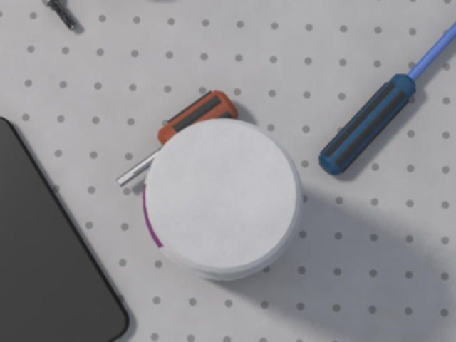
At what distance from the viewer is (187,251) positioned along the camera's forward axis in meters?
0.352

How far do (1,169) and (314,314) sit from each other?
0.641 ft

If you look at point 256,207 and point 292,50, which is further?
point 292,50

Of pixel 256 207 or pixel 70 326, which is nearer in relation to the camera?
pixel 256 207

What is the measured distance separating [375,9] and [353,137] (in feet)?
0.273

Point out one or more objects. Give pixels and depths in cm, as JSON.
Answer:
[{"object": "jar", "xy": [222, 199], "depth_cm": 35.4}]

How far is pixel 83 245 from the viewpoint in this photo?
48.2cm

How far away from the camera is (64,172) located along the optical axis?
1.623 feet

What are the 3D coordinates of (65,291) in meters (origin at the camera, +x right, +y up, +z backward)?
(-0.091, -0.067, -0.478)

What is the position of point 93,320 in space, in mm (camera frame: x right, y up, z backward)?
(-74, -83, -476)

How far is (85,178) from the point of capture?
0.494m

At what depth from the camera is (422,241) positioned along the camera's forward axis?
0.491 meters

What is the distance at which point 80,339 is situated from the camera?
47.4 centimetres

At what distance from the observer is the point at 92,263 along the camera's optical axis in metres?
0.480

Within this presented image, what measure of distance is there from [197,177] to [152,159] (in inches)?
5.08

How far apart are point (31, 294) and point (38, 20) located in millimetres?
160

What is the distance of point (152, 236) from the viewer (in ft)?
1.219

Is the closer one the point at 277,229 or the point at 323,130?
the point at 277,229
